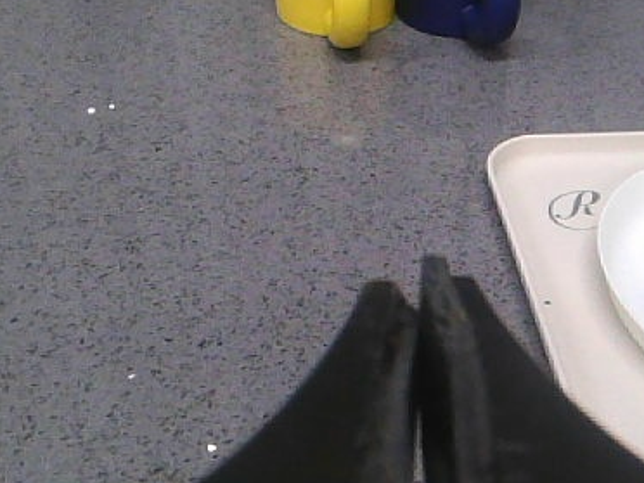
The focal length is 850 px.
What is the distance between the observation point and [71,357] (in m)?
0.36

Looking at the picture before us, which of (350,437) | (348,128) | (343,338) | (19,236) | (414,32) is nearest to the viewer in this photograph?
(350,437)

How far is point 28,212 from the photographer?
43.3cm

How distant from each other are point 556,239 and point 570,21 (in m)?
0.26

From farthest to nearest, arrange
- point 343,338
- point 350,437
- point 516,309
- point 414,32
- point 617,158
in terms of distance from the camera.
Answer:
1. point 414,32
2. point 617,158
3. point 516,309
4. point 343,338
5. point 350,437

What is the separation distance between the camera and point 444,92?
519 mm

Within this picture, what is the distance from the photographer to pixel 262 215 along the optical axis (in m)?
0.43

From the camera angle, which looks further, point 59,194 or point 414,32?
point 414,32

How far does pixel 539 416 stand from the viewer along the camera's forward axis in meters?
0.08

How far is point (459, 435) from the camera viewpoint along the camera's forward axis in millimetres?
88

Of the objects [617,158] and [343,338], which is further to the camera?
[617,158]

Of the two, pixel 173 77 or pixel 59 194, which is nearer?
pixel 59 194

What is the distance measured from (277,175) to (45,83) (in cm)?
17.7

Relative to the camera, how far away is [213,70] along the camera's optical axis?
1.790ft

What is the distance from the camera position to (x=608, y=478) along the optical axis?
0.07 metres

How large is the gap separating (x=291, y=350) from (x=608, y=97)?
0.28m

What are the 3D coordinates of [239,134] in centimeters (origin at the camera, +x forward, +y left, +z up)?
(48.4, 4.7, 6.1)

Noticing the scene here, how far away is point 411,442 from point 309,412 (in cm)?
2.1

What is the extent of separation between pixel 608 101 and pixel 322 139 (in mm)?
182

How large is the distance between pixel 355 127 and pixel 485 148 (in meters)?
0.08

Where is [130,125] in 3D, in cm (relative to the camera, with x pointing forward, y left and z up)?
(49.4, 10.8, 6.7)

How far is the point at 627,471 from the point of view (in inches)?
2.78

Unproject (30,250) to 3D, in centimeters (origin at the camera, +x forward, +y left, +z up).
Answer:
(41.0, 13.2, -0.3)
